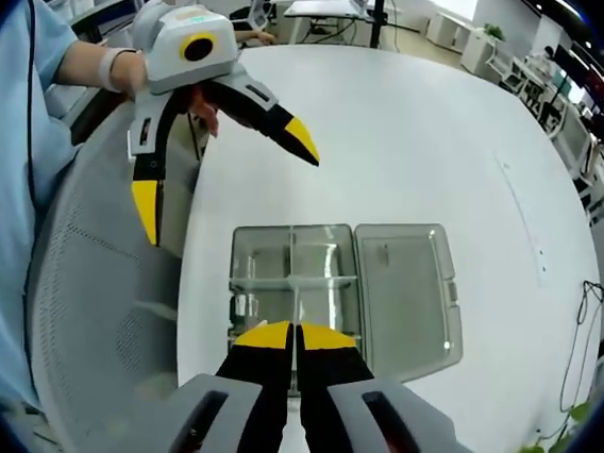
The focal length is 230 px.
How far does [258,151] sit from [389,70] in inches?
16.93

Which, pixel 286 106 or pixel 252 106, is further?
pixel 286 106

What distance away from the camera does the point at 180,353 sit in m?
0.198

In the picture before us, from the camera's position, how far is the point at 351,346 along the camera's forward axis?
83 millimetres

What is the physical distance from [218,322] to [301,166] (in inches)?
8.80

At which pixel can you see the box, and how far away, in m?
(264,266), 0.242 m

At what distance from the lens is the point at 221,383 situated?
53 mm

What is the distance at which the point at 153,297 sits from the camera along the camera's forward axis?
232mm

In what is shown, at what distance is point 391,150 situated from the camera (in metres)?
0.316

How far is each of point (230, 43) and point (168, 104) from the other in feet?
0.233

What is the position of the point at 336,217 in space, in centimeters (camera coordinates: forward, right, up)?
(26.8, 4.1, 1.1)

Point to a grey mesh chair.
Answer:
(94, 283)

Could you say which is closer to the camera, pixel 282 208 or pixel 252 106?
pixel 252 106

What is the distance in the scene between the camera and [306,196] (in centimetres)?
28.1

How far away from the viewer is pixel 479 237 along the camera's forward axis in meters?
0.254

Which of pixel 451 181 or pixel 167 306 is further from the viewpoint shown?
pixel 451 181

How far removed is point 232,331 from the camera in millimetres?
172

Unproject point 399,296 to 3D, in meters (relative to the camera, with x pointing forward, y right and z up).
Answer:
(0.202, 0.097, -0.069)

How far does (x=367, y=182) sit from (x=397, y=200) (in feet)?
0.154
